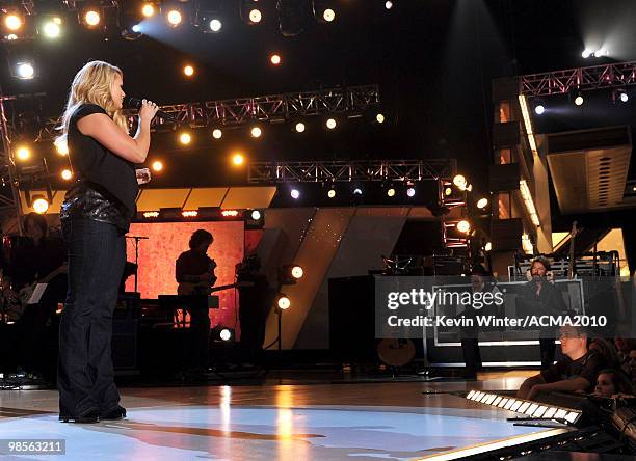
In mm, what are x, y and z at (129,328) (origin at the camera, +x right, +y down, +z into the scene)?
(-1493, 777, 6691)

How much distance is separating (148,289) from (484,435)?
30.7ft

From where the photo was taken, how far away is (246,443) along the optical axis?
2373 mm

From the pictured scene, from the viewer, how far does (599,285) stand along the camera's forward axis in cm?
854

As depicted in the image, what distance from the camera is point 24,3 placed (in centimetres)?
1009

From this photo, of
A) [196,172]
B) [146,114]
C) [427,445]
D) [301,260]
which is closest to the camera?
[427,445]

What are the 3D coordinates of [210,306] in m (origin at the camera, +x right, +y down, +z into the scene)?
(-0.92, 0.65, 7.24)

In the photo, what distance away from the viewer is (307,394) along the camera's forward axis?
16.9ft

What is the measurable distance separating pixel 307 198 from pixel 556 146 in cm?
794

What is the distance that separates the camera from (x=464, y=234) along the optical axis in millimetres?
13711

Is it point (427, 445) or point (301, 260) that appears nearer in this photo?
point (427, 445)

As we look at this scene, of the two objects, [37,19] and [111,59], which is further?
[111,59]

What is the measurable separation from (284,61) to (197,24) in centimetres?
342

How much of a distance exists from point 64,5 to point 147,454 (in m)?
9.30

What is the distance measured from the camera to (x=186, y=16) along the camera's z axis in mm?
12180

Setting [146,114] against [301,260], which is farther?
[301,260]

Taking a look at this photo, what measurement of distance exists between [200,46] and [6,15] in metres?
5.61

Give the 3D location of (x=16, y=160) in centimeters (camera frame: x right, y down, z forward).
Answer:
(-447, -104, 1252)

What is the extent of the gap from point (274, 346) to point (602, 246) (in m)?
18.8

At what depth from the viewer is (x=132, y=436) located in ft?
8.20

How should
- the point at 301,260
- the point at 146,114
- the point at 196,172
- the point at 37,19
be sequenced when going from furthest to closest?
the point at 196,172 > the point at 301,260 > the point at 37,19 > the point at 146,114

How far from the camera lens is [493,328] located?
8.48 m

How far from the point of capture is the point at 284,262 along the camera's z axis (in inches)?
532
